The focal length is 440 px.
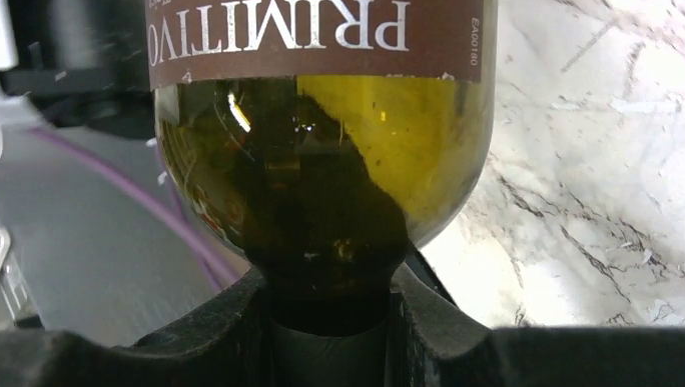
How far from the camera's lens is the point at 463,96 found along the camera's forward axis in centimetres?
9.0

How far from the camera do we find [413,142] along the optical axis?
85mm

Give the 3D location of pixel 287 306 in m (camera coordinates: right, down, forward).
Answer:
(-0.013, 0.027, 0.104)

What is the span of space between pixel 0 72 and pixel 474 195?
240 mm

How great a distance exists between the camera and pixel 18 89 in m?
0.201

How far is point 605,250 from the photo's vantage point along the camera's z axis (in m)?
0.213

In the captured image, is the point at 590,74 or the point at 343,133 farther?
the point at 590,74

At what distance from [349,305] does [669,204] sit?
18.0 cm

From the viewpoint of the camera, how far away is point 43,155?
52.6cm

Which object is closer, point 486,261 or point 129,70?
point 129,70

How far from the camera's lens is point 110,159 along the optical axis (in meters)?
0.445

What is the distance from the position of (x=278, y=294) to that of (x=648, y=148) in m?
0.190

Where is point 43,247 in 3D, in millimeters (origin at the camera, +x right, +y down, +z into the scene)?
(-374, 68, 545)

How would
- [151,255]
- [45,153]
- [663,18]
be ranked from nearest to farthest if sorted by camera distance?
1. [663,18]
2. [151,255]
3. [45,153]

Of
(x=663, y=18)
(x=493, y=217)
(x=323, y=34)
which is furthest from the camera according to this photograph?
(x=493, y=217)

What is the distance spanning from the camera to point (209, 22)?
80mm

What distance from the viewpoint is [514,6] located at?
0.226 metres

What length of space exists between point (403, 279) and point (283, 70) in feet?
0.196

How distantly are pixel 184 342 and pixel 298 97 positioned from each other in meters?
0.046

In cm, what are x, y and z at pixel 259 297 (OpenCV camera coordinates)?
(-1.9, 2.4, 10.1)

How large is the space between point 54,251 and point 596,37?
593mm

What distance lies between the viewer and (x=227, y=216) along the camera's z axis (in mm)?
92

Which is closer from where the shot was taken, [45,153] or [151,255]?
[151,255]
